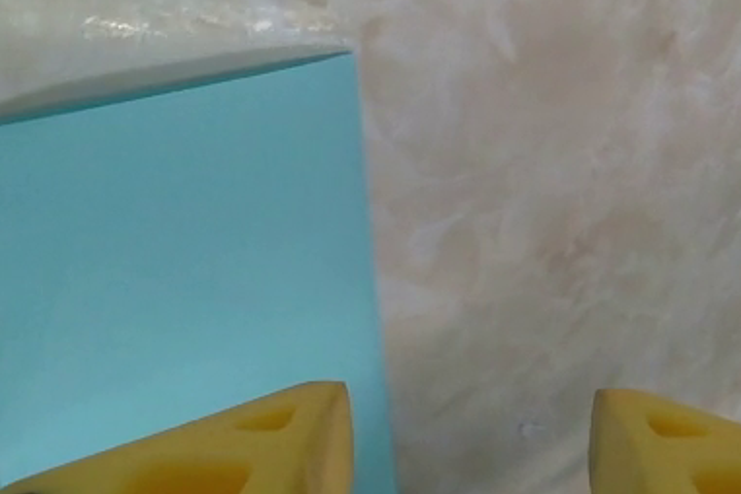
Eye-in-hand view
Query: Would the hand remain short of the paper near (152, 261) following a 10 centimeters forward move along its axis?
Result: Nope.
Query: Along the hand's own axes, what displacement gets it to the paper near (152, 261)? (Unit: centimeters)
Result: The fingertips will meet the paper near (152, 261) after a gripper-frame move of 7.2 centimeters left, 2.7 centimeters down and 7.4 centimeters forward.
